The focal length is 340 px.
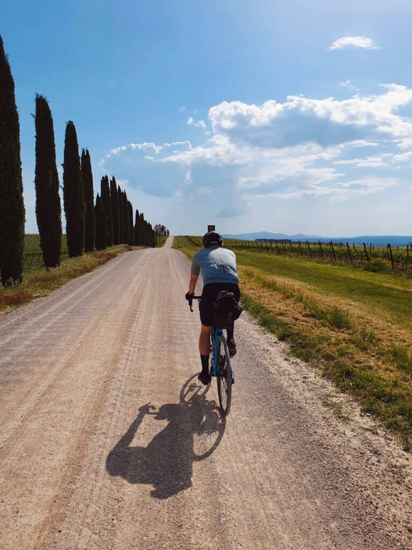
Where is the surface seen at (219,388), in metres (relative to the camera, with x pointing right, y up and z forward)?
(0.18, -1.52, 4.49)

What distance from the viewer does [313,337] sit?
7.25 m

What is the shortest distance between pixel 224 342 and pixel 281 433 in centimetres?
125

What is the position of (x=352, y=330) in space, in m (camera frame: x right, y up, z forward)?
(3.42, -1.30, 7.85)

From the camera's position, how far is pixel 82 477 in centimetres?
307

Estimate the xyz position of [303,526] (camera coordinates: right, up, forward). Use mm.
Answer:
(759, -1955, 2619)

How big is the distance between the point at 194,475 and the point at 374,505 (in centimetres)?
157

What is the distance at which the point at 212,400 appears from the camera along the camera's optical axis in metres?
4.72

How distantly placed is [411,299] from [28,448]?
46.4 feet

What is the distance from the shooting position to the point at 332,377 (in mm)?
5477

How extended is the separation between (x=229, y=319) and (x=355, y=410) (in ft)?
6.90

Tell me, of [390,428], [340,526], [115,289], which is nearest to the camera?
[340,526]

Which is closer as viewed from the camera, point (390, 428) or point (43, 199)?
point (390, 428)

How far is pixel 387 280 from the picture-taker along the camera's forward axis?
64.7ft

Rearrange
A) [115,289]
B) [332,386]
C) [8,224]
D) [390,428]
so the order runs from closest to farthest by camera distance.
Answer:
[390,428] → [332,386] → [115,289] → [8,224]

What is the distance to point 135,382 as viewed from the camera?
16.8ft

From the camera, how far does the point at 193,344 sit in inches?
277

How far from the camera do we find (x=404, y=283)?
18.7 meters

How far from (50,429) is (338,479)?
3.10 m

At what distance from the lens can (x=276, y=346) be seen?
707cm

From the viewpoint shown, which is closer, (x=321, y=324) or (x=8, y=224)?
(x=321, y=324)

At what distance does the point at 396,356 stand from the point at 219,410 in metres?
3.88

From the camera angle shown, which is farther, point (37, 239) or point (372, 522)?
point (37, 239)
